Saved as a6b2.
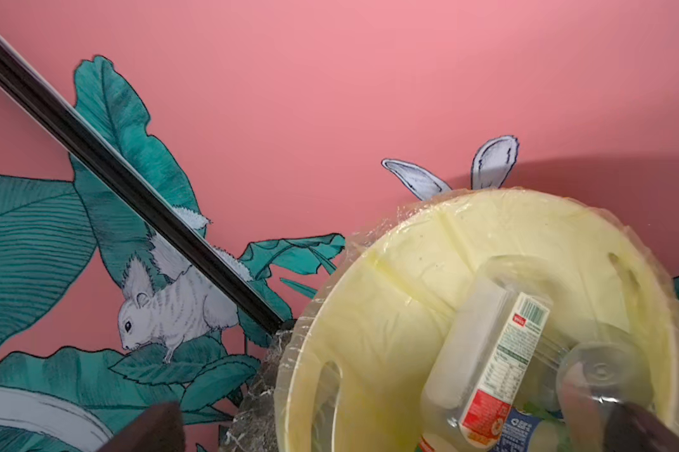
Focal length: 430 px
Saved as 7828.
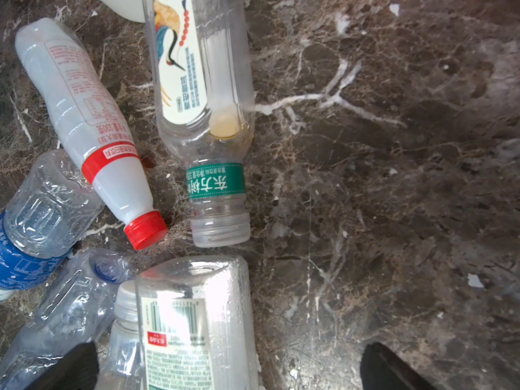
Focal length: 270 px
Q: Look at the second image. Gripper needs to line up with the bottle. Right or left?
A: left
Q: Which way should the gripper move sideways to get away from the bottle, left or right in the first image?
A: left
